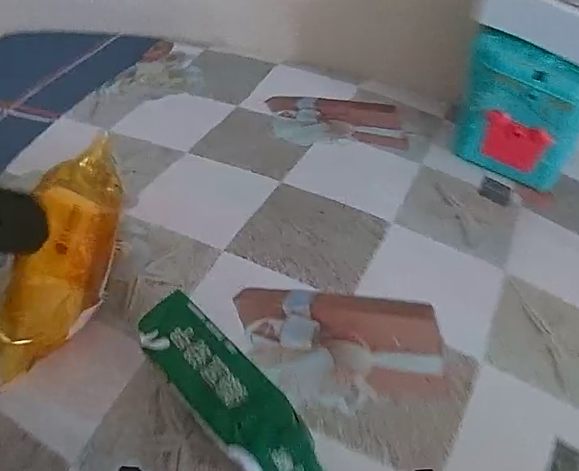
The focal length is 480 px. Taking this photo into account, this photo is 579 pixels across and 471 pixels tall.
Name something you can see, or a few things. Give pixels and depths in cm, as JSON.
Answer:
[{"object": "green packet", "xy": [233, 390], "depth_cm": 13.8}]

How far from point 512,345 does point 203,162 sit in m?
0.201

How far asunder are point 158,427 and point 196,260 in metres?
0.086

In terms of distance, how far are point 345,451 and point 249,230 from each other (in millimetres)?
123

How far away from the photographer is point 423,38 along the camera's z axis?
0.325 m

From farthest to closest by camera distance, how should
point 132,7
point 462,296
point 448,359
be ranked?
point 132,7 → point 462,296 → point 448,359

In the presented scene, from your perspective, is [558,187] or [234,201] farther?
[558,187]

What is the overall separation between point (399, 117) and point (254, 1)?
15.5 centimetres

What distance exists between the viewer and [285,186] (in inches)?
10.71

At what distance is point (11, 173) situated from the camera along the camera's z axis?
0.287 meters

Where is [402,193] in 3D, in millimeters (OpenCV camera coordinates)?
(65, -26, 272)

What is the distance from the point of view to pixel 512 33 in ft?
0.787

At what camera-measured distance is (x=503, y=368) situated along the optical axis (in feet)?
0.643

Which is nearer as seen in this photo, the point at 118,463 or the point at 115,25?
the point at 118,463

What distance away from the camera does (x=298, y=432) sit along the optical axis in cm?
13.5

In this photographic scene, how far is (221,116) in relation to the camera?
0.323 metres

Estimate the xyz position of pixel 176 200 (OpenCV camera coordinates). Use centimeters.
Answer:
(-6.3, -2.1, 26.3)

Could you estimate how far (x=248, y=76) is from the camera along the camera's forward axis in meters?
0.361
